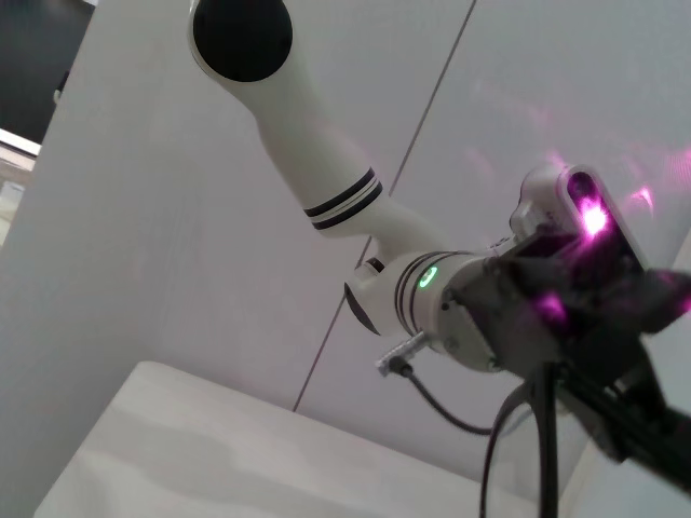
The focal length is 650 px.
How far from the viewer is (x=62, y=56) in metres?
2.000

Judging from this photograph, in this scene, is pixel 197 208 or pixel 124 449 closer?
pixel 124 449

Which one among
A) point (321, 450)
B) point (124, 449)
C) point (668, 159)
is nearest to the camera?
point (124, 449)

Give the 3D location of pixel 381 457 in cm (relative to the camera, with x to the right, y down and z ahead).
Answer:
(3.1, 21.4, 71.4)

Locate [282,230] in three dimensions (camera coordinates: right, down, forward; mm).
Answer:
(-78, -34, 719)

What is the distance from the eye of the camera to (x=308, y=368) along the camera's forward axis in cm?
74.7

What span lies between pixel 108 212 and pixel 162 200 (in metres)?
0.056

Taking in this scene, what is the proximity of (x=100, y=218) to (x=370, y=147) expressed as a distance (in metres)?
0.295

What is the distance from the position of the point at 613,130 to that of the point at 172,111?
0.488 meters

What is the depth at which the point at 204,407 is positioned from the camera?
622mm

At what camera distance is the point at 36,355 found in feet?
2.306

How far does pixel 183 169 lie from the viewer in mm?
695

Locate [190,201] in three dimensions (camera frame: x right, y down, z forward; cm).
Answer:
(-17.3, -6.4, 70.0)

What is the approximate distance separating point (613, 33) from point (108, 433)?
0.649 m

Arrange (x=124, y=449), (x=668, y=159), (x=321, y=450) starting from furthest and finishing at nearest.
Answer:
1. (x=668, y=159)
2. (x=321, y=450)
3. (x=124, y=449)

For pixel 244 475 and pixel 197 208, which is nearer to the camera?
pixel 244 475

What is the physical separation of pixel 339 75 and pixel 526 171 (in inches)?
9.27

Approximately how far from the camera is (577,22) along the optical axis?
721 mm

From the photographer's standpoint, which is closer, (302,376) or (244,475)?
(244,475)

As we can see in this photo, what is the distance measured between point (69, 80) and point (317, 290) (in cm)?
33.4

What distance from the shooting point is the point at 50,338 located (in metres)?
0.702

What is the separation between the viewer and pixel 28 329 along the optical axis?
698 millimetres

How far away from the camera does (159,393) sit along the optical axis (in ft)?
1.993
